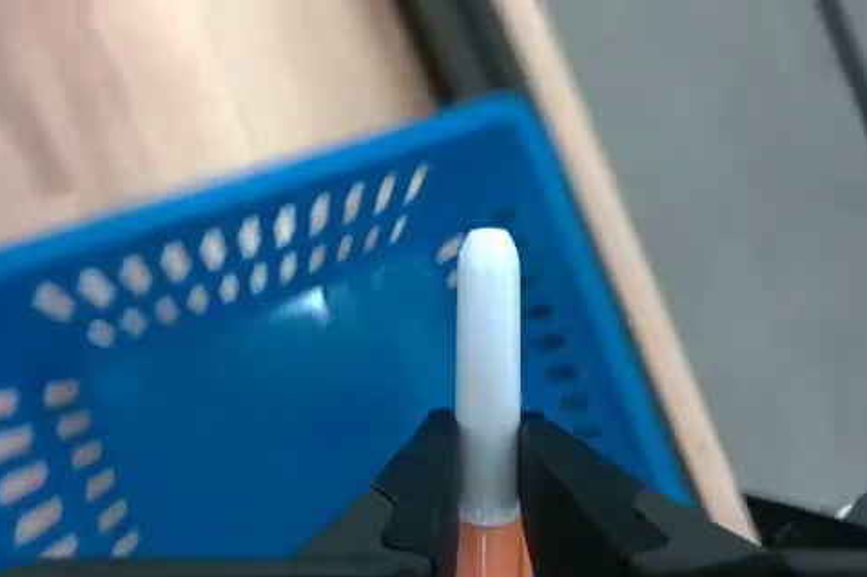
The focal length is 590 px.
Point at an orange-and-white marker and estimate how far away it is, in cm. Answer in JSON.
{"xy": [494, 570], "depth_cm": 10.3}
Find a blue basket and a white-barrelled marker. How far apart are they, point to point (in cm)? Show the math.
Blue basket: pixel (156, 380), depth: about 14.1 cm
White-barrelled marker: pixel (490, 262), depth: about 9.4 cm
Difference across the image: about 7.9 cm
Depth difference = 14.1 - 9.4 = 4.7 cm
Distance = sqrt(difference across the image^2 + depth difference^2) = sqrt(7.9^2 + 4.7^2) = 9.2 cm
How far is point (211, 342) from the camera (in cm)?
14.5
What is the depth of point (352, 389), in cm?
15.4
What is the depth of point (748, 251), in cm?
123.1
